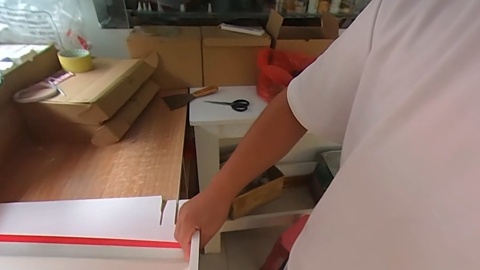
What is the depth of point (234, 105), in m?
0.902
